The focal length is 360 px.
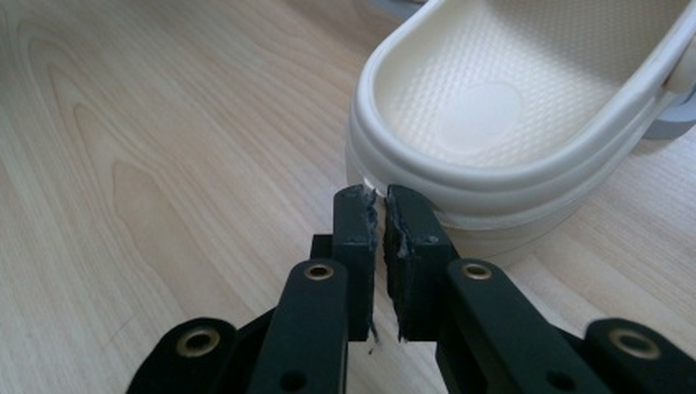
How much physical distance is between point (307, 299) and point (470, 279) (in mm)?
31

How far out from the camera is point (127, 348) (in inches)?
5.50

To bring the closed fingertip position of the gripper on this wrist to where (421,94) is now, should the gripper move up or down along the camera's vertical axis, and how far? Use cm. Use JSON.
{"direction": "up", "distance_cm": 4.1}

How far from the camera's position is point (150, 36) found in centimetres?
23.9

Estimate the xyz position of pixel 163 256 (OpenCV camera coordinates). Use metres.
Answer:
(-0.082, 0.027, 0.158)

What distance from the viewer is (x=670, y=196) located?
154 millimetres

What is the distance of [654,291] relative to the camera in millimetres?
135

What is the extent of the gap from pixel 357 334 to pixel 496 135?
7.5cm

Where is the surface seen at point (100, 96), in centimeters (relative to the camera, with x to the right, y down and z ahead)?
(-14.9, -6.1, 21.4)

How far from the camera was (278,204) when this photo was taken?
167 millimetres

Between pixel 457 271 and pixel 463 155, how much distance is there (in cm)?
4.9

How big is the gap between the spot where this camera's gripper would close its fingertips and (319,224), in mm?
52

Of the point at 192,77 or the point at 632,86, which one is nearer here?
the point at 632,86

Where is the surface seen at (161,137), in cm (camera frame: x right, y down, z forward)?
(-10.1, -3.2, 19.3)

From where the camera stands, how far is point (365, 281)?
0.077 m

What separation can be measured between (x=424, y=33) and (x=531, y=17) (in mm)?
52

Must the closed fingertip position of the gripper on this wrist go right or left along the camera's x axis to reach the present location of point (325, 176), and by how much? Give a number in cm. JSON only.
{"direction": "left", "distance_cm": 1.9}

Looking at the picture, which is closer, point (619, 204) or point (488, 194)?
point (488, 194)

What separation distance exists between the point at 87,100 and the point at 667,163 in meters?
0.309

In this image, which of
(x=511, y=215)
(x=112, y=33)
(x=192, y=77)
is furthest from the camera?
(x=112, y=33)

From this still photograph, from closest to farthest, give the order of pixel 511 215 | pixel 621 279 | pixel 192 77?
pixel 511 215
pixel 621 279
pixel 192 77

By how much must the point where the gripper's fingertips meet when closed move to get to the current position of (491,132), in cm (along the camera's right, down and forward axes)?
(3.7, -2.7, 0.1)

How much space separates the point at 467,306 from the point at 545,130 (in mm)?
70

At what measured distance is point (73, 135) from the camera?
0.656 ft

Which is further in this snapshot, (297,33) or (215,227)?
(297,33)

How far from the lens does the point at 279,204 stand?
0.166 meters

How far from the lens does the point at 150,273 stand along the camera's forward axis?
15.5 centimetres
